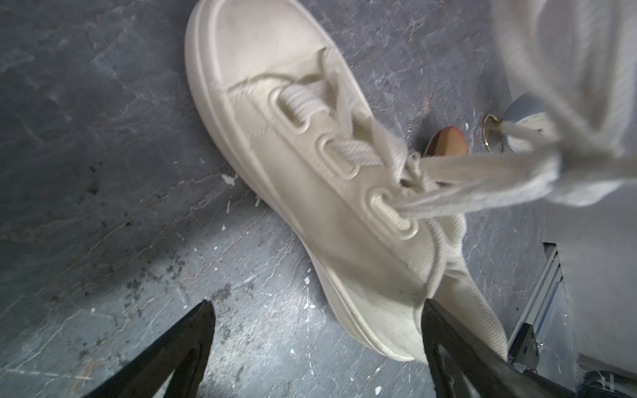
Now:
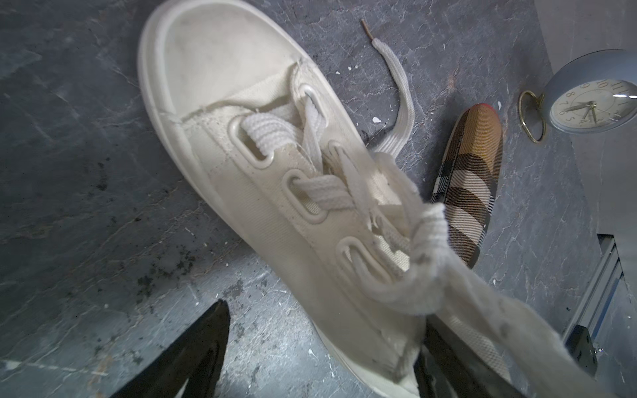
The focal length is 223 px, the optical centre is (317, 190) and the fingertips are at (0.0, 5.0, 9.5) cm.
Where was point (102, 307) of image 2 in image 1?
[88, 312]
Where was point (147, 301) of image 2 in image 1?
[135, 305]
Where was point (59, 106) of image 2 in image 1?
[52, 109]
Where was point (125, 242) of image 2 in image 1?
[115, 247]
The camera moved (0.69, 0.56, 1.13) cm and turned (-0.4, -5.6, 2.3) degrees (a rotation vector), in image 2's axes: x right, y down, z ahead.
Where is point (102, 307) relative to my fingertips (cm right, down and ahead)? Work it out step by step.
Same point in image 1: (88, 312)
Lens distortion: small
Corrected for the turn = (88, 312) rotated by (0.4, 5.6, -2.3) degrees = (134, 307)
Parallax in x = 134 - 102 = 32 px
Pixels from centre = 134 - 317 = -183 px
Depth = (focal length × move right - pixels from centre × move ahead) / parallax = (223 × 0.69 - (-183) × 1.13) / 32 = (153.87 - (-206.79)) / 32 = 360.66 / 32 = 11.3 cm
Right of the camera ≈ -11.0 cm
Down from the camera ≈ 5.6 cm
From the fingertips = (right, down, depth) - fingertips = (-11.0, 5.6, 11.3) - (0.0, 5.0, 9.5) = (-11.0, 0.6, 1.8) cm
Is that point where the fingertips would close? no
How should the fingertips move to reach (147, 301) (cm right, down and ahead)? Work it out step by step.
Same point in image 1: (135, 305)
Lens distortion: small
Corrected for the turn = (135, 305) rotated by (0.4, 5.6, -2.3) degrees = (174, 302)
Parallax in x = 174 - 147 = 27 px
Pixels from centre = 174 - 317 = -143 px
Depth = (focal length × move right - pixels from centre × move ahead) / parallax = (223 × 0.69 - (-143) × 1.13) / 27 = (153.87 - (-161.59)) / 27 = 315.46 / 27 = 11.7 cm
Right of the camera ≈ -9.0 cm
Down from the camera ≈ 5.5 cm
From the fingertips = (right, down, depth) - fingertips = (-9.0, 5.5, 11.7) - (0.0, 5.0, 9.5) = (-9.0, 0.5, 2.2) cm
Is that point where the fingertips would close? no
